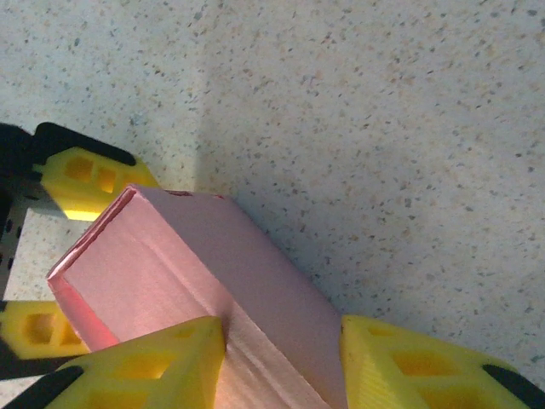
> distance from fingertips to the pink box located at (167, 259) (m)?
~0.038 metres
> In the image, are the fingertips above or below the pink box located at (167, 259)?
below
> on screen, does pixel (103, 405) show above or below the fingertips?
below
